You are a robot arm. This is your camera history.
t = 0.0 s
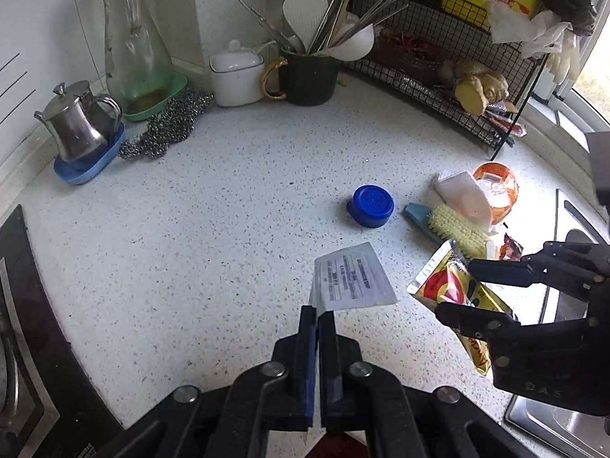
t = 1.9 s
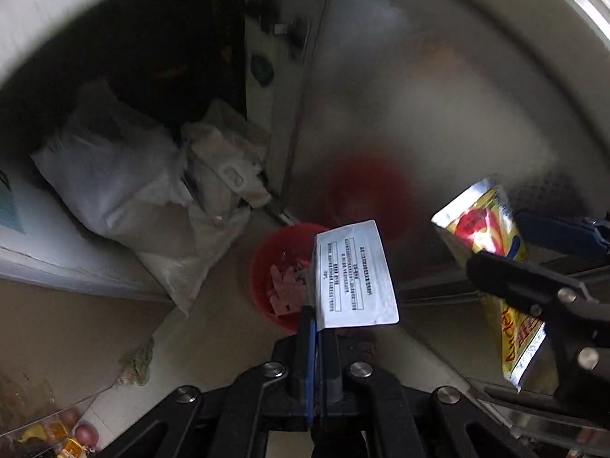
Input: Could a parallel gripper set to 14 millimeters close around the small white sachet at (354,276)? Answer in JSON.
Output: {"result": false}
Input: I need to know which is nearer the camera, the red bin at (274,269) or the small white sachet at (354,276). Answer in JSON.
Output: {"result": "small white sachet"}
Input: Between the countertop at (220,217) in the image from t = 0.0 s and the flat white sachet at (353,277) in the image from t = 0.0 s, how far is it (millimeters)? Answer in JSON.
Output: {"result_mm": 198}
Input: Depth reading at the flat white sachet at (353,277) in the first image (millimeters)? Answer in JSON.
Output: {"result_mm": 121}
